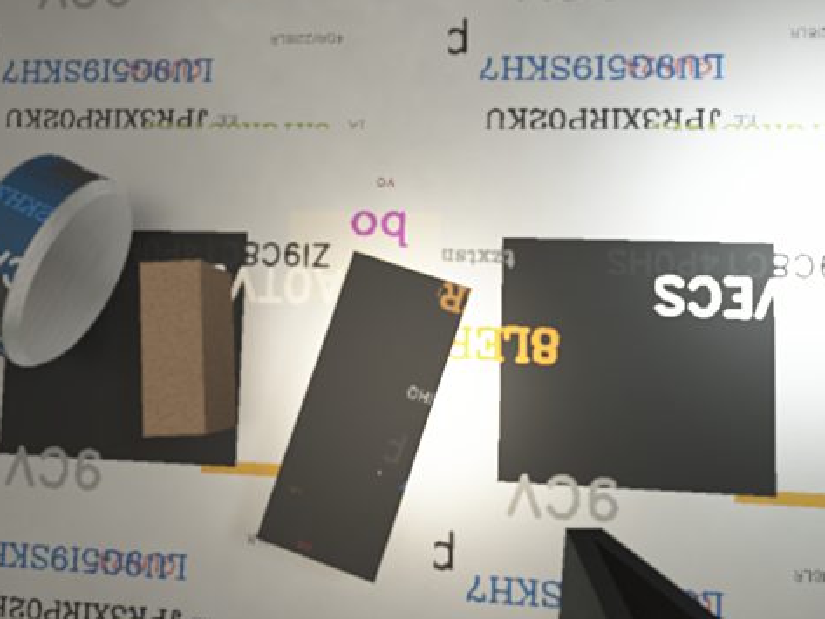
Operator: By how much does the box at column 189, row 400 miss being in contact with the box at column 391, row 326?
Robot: About 3 cm
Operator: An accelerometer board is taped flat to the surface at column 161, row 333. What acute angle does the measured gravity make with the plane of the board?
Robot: About 90 deg
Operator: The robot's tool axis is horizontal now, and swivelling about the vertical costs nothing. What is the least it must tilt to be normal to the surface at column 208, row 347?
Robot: About 2 deg
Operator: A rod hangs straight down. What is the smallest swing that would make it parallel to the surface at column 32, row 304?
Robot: About 1 deg
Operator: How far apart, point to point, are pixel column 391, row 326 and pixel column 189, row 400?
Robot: About 8 cm
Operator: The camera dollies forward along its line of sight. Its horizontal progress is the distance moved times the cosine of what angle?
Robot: About 85 deg
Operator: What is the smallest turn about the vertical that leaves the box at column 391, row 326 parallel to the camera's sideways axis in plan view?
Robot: About 71 deg
